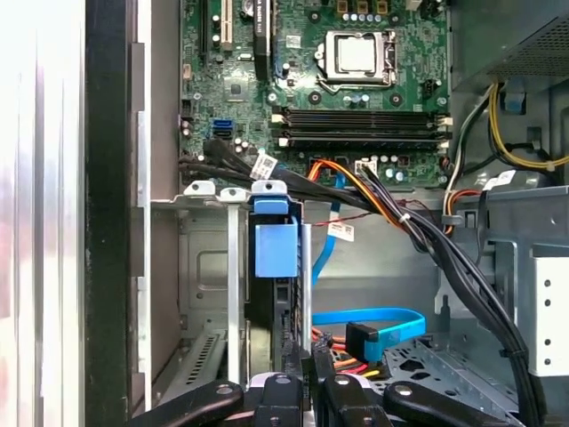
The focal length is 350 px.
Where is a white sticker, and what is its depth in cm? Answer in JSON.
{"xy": [339, 230], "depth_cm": 27.9}
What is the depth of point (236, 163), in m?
0.253
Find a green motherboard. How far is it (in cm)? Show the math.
Location: (222, 86)
Opposite edges: (181, 93), (448, 93)
Apparent size = 448 - 181 = 267 px
Physical size ≈ 24.4 cm
Depth = focal length × physical size / apparent size = 350 × 24.4 / 267 = 32.0 cm
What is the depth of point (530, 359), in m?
0.181
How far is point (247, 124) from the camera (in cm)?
31.4
